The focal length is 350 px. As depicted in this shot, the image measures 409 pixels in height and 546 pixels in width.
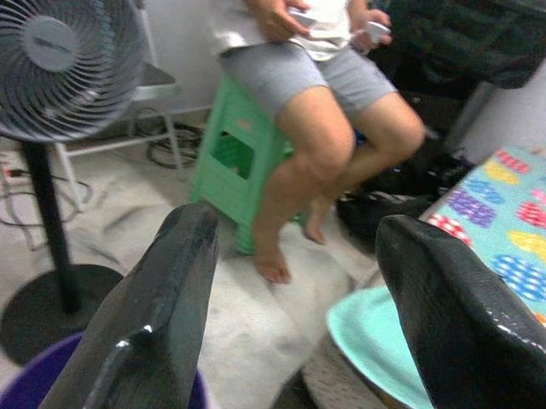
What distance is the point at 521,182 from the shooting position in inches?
44.93

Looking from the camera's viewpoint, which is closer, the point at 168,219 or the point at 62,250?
the point at 168,219

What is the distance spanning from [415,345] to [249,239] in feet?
3.663

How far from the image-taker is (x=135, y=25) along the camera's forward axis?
534mm

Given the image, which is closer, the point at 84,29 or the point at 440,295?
the point at 440,295

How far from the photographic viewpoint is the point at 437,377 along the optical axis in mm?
71

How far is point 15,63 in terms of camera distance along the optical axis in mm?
448

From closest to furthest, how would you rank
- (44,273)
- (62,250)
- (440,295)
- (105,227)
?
(440,295)
(62,250)
(44,273)
(105,227)

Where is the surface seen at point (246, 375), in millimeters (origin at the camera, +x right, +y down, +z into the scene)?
(-74, 445, 895)

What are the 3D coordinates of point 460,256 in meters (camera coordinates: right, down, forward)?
(0.038, 0.011, 0.071)

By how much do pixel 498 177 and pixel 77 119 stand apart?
119.0 cm

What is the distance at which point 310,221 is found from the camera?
131.0 cm

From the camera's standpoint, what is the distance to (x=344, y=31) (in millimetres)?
971

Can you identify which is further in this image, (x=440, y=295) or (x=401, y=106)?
(x=401, y=106)

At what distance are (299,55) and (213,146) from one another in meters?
0.443

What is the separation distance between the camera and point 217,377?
874 millimetres

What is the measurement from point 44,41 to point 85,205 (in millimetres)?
864

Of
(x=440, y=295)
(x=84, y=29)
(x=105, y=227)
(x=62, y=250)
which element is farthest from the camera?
(x=105, y=227)

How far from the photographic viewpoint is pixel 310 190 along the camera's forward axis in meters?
0.857

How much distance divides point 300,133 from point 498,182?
2.371 ft

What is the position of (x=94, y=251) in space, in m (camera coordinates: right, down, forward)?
(-0.558, 0.150, 1.066)

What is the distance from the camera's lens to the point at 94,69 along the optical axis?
0.516m

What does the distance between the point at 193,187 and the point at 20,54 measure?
2.759ft
